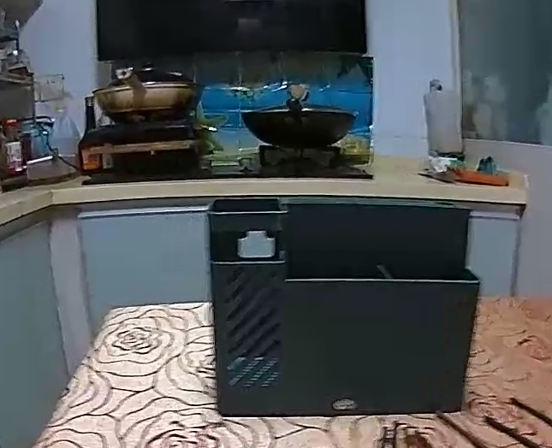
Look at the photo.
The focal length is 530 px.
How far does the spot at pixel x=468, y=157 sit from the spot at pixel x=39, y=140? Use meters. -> Straight line: 1.362 m.
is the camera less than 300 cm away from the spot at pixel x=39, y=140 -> yes
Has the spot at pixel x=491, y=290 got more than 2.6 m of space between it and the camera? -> no
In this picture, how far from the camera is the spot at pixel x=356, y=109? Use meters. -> Roughly 1.757 m from the viewpoint.
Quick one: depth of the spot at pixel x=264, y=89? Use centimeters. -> 173.4 cm.
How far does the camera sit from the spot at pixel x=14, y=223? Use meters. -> 1.042 m.
